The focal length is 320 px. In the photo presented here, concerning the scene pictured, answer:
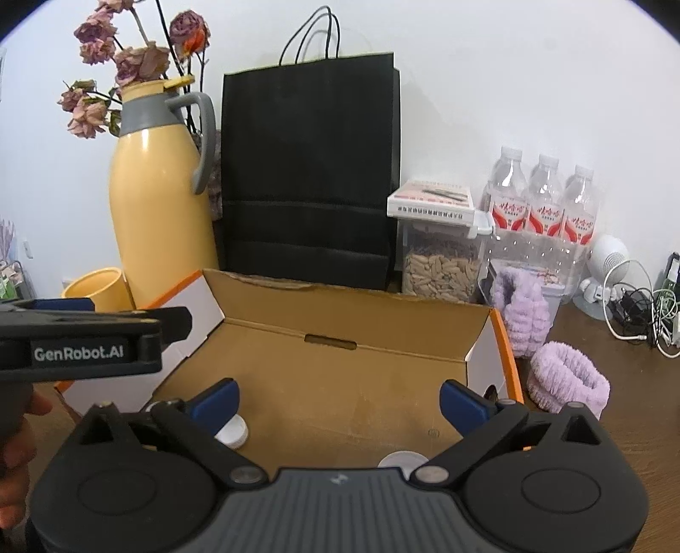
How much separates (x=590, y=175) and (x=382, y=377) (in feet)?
1.407

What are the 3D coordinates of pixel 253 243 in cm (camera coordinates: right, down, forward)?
(-13.2, -9.5, 45.8)

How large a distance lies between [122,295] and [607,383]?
1.807 feet

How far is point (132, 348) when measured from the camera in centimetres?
11.0

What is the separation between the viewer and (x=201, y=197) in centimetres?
35.1

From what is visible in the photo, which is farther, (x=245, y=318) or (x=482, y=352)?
(x=245, y=318)

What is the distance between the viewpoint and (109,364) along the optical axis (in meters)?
0.099

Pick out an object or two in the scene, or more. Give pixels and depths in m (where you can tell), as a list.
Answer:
- purple bands [568, 381]
- cardboard box [340, 383]: 0.296 m

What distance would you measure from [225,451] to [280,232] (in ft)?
1.327

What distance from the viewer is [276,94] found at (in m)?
0.347

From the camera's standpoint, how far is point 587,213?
0.354 m

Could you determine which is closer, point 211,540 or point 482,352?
point 211,540

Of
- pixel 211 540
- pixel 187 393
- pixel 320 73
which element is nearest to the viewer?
pixel 211 540

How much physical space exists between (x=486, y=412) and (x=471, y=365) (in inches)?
8.57

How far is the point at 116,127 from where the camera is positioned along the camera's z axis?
35.1cm

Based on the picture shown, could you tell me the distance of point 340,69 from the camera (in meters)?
0.306

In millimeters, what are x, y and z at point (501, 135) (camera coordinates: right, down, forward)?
(242, -258, 381)

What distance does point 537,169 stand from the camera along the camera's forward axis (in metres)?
0.376
